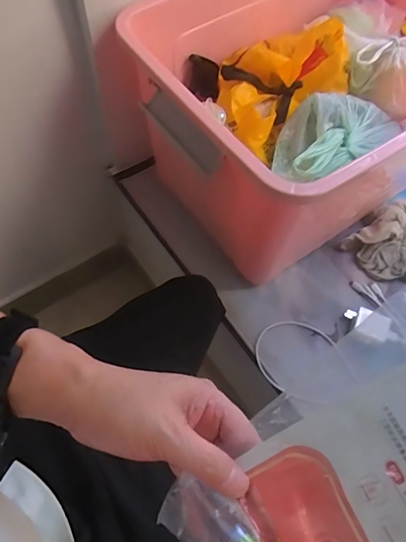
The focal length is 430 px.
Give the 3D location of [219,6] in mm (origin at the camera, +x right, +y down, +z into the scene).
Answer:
(25, -392, 643)

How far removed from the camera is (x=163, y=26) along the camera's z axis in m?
0.608

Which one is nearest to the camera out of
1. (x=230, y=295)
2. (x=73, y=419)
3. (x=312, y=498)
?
(x=312, y=498)

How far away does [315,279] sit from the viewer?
728 mm

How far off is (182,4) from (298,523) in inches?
24.90

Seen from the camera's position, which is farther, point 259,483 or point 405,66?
point 405,66

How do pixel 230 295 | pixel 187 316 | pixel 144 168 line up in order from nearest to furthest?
pixel 187 316
pixel 230 295
pixel 144 168

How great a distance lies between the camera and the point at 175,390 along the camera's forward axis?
27.8 centimetres

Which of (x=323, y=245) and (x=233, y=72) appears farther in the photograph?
(x=323, y=245)

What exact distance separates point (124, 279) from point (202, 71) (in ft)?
1.896

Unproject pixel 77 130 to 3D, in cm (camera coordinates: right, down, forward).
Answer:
(-21.6, -24.1, 74.5)

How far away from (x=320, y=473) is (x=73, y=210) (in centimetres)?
74.8

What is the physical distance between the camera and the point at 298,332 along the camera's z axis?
68.1cm

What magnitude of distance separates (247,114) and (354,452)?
1.552 feet

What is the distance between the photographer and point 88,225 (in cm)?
91.6

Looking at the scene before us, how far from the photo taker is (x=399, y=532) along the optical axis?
0.223 metres

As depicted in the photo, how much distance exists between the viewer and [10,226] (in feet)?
2.754

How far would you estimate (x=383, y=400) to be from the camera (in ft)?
0.805

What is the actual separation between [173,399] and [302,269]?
50.8 centimetres

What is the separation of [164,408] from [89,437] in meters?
0.063

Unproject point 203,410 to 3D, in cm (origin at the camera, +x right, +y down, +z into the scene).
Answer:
(0.0, 9.1, 28.3)

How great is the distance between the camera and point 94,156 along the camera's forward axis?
0.800m

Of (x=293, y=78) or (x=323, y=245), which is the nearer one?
(x=293, y=78)
